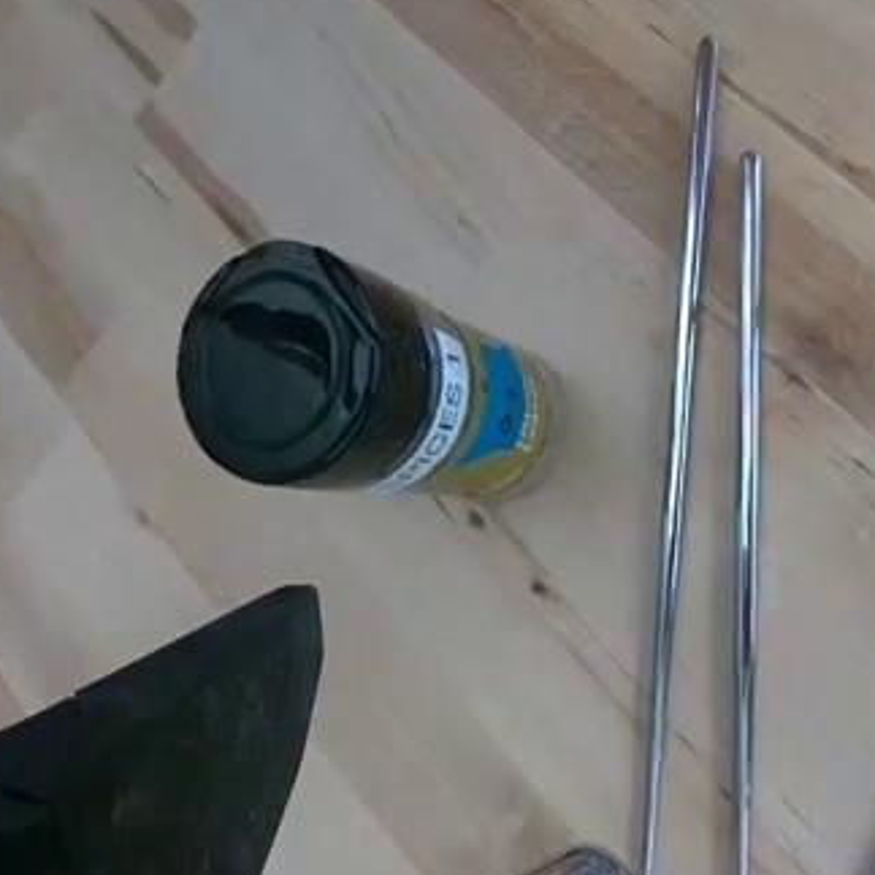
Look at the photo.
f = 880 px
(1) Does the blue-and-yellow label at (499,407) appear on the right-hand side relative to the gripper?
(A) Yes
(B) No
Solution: (B) No
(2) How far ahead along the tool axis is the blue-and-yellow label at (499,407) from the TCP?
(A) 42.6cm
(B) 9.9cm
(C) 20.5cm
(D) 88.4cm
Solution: (B) 9.9cm
